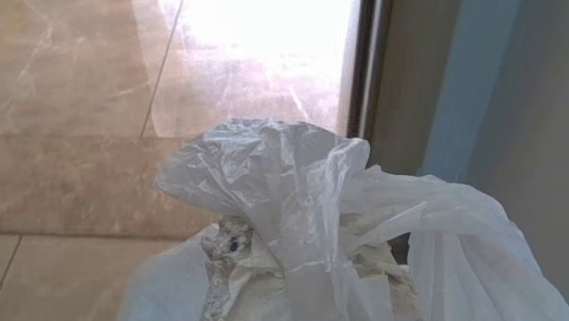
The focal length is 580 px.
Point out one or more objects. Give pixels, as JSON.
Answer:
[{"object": "trash bag", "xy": [479, 296]}]

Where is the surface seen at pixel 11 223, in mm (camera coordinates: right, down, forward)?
(-480, 110, 991)

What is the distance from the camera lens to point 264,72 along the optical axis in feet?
4.37

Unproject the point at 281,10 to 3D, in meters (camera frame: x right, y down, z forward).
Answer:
(-0.012, -0.379, 1.529)

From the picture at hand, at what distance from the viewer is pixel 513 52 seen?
2.310 ft

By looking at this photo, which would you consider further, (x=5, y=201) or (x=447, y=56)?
(x=5, y=201)

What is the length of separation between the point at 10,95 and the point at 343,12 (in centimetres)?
83.2

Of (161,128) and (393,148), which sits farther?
(161,128)

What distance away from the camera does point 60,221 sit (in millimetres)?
993

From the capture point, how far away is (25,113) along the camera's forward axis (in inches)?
47.74

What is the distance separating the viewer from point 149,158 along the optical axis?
3.725 feet

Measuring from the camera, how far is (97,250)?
950 millimetres

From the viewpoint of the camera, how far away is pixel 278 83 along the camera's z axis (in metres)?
1.30

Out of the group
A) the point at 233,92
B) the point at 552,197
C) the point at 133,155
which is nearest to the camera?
the point at 552,197

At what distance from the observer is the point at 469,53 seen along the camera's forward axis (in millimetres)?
731

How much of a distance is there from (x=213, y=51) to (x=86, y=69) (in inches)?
11.68

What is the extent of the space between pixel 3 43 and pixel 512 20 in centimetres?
119.8

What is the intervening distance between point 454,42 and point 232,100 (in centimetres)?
62.3
